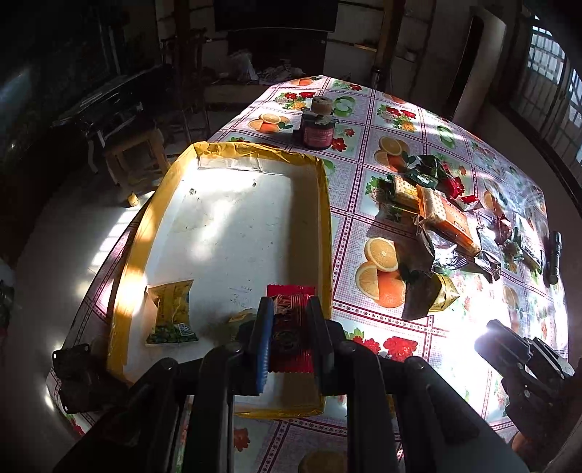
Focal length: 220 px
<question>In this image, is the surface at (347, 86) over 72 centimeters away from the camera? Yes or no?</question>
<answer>No.</answer>
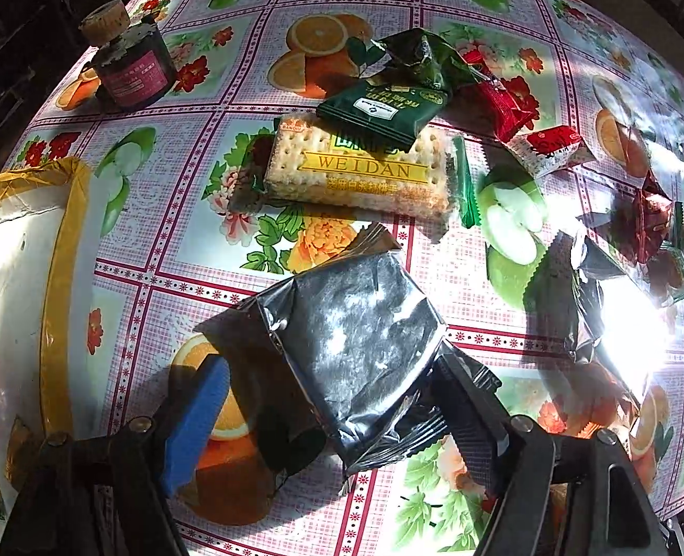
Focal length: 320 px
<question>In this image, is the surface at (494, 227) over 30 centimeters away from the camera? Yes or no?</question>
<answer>No.</answer>
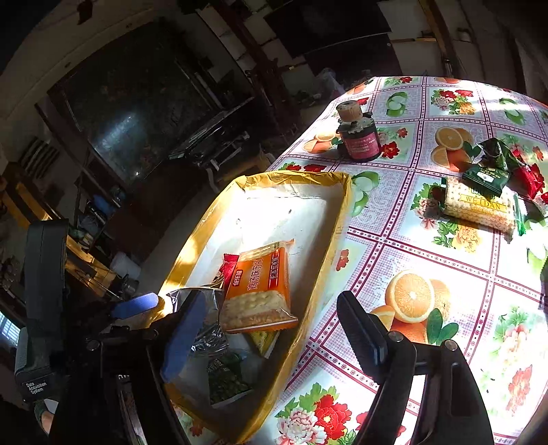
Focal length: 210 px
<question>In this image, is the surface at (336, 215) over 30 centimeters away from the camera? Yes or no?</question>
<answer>No.</answer>
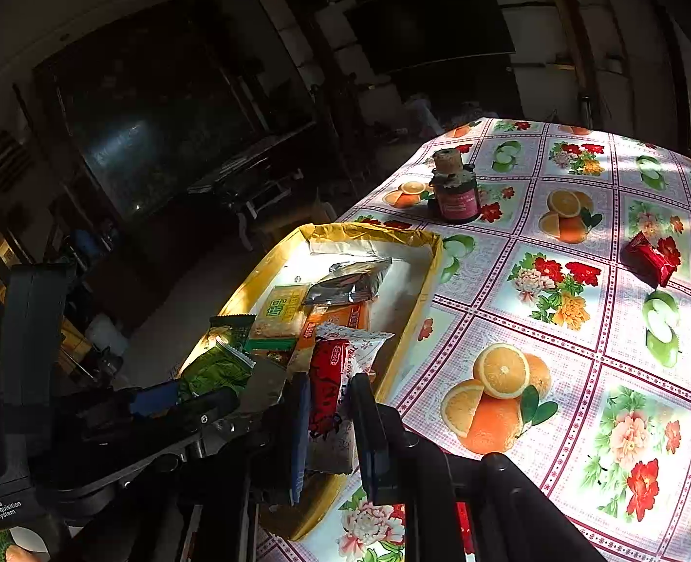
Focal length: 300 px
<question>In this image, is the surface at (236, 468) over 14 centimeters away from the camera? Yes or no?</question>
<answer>No.</answer>
